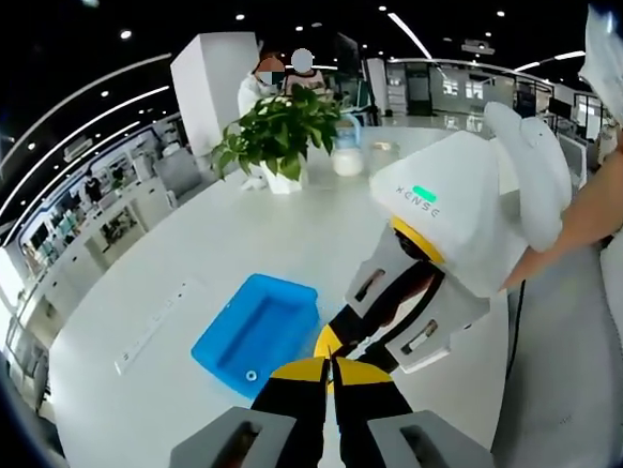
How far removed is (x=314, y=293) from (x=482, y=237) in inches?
10.27

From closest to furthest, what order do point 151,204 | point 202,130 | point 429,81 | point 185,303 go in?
1. point 185,303
2. point 151,204
3. point 202,130
4. point 429,81

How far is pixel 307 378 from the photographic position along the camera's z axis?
0.265 feet

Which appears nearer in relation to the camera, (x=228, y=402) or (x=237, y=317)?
(x=228, y=402)

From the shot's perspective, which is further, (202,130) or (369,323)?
(202,130)

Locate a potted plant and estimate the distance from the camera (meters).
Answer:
(282, 134), 0.502 meters

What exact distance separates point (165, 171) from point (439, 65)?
5664mm

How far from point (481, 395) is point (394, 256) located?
0.229 metres

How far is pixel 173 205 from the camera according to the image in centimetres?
183.8

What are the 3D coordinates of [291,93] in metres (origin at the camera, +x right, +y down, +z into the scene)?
(-0.062, -0.388, 0.537)

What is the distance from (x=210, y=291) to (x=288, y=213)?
0.290 m

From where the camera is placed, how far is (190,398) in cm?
23.5

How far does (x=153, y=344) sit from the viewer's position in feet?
1.071

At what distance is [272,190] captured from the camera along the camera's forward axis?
74.0 cm

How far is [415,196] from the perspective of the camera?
0.233 ft

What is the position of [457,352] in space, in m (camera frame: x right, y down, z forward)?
(0.186, 0.153, 0.216)

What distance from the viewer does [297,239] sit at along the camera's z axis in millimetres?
499

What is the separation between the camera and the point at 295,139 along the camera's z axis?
0.568 meters
